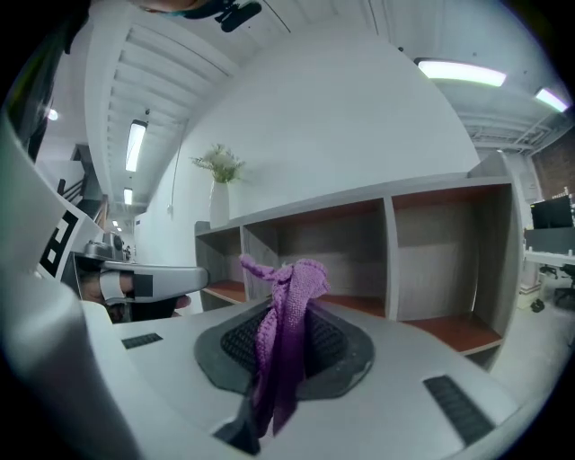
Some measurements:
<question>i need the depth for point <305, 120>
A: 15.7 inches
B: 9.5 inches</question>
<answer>A</answer>
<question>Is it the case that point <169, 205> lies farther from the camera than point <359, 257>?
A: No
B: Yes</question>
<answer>B</answer>
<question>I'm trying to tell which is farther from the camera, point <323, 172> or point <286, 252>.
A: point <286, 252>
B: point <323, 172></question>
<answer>A</answer>
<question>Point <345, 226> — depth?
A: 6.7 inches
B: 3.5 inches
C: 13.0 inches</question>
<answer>C</answer>
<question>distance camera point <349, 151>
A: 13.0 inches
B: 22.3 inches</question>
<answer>A</answer>
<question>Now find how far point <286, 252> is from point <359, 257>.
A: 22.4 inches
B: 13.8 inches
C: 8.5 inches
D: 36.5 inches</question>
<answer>C</answer>
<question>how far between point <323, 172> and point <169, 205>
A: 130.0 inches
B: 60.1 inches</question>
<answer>B</answer>
